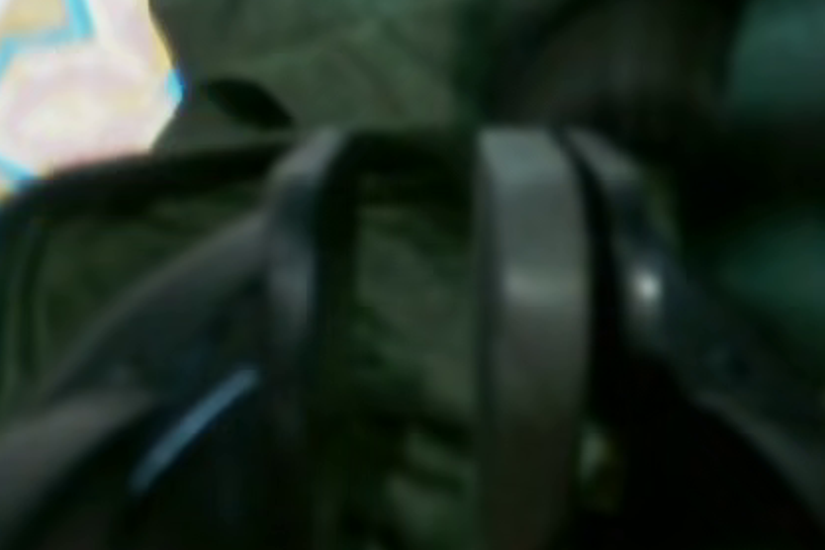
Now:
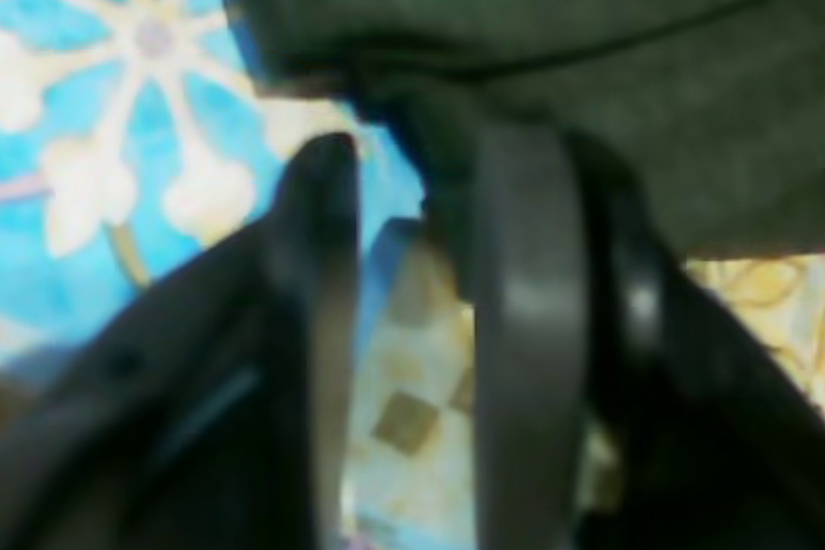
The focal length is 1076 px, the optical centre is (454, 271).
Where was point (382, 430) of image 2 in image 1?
out of view
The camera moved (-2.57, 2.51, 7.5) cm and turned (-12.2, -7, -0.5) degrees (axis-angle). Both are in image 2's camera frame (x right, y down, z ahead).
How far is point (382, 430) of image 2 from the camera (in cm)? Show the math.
Match in image 1: out of view, so can't triangulate
Depth ≈ 15.6 cm
